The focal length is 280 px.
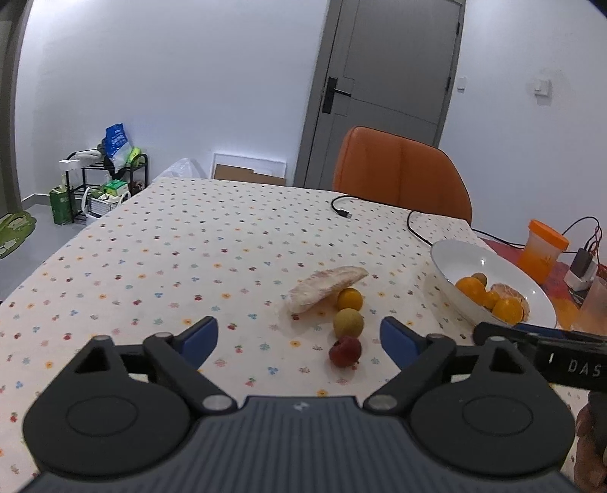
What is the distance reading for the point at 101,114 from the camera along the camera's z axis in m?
1.417

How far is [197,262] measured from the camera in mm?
282

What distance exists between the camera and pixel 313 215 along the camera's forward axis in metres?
0.450

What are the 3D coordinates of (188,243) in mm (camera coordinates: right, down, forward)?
(-131, -10, 311)

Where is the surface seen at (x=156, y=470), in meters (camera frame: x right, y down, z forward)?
(-0.026, 0.040, 0.035)

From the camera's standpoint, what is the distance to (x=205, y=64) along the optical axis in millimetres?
1350

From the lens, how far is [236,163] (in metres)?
1.644

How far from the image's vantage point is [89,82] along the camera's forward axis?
1281mm

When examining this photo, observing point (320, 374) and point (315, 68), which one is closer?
point (320, 374)

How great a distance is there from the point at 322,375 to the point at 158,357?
141 mm

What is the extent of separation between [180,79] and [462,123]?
1721 mm

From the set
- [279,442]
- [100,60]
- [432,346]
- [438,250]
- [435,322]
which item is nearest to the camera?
[279,442]

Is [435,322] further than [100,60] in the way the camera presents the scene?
No

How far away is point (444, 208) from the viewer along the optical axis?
2.420 ft

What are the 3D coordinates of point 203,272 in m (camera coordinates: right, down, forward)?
(-0.097, 0.020, 0.271)

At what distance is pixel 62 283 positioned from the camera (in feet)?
0.657

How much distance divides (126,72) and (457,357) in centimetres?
209.4

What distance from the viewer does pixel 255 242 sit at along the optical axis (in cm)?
34.4

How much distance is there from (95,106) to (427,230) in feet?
6.972

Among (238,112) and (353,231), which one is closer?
(353,231)

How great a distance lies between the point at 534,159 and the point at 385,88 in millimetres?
993

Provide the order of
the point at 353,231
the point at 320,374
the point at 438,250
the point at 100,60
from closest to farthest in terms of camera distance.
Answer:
the point at 320,374, the point at 438,250, the point at 353,231, the point at 100,60

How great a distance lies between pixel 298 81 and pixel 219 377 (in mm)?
1676
